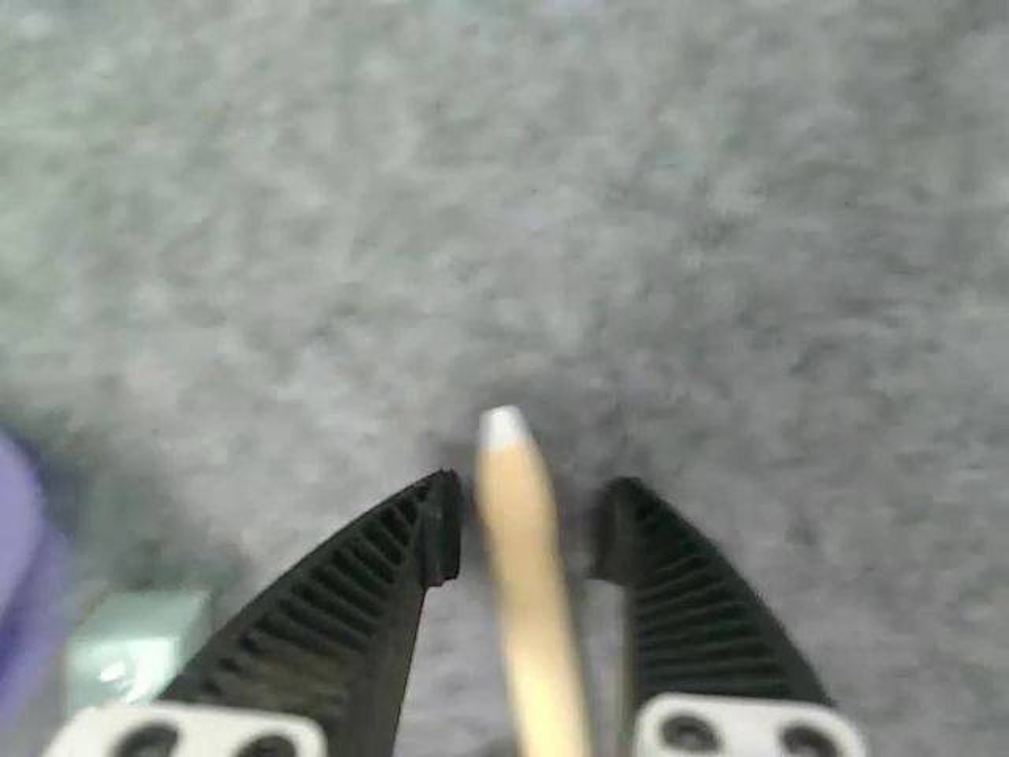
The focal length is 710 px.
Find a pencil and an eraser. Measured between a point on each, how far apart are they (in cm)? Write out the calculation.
Pencil: pixel (528, 617), depth ≈ 12.0 cm
Eraser: pixel (144, 647), depth ≈ 10.4 cm
Offset across the image ≈ 5.6 cm
Depth offset = 12.0 - 10.4 = 1.6 cm
Distance = √(offset across the image² + depth offset²) = √(5.6² + 1.6²) = 5.8 cm
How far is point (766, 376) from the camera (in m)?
0.123
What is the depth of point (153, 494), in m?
0.119
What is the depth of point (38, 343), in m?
0.115
